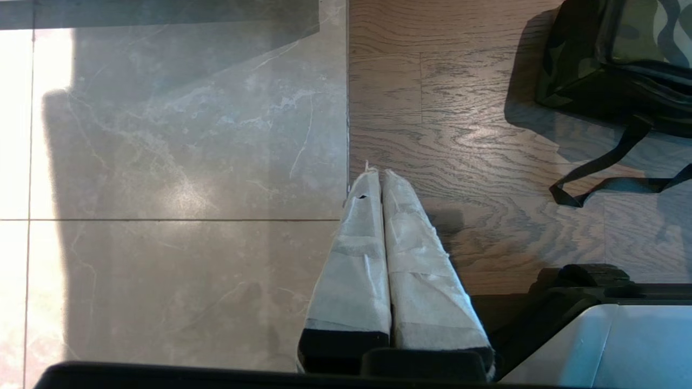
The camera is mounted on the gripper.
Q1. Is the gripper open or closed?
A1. The gripper is closed, or very nearly so.

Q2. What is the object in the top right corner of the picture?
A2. A camouflage bag with a black strap

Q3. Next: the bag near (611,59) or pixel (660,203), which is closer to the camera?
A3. the bag near (611,59)

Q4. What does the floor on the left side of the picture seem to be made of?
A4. Grey stone-look tiles

